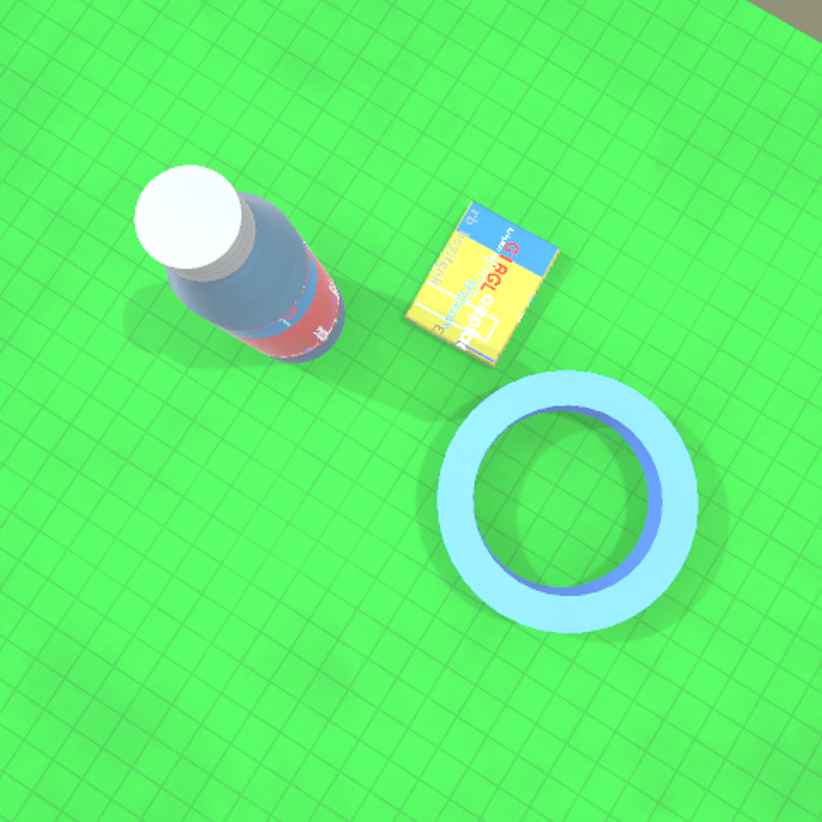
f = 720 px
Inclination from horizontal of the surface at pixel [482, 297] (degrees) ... 0°
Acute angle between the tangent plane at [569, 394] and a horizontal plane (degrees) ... 0°
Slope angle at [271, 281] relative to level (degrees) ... 69°
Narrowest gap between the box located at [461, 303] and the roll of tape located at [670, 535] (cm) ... 1.1 centimetres
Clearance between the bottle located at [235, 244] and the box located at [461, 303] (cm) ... 2.7 centimetres
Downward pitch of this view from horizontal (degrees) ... 82°
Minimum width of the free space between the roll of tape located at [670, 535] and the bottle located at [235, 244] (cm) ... 6.8 centimetres
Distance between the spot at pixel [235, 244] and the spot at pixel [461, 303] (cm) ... 12.5 centimetres
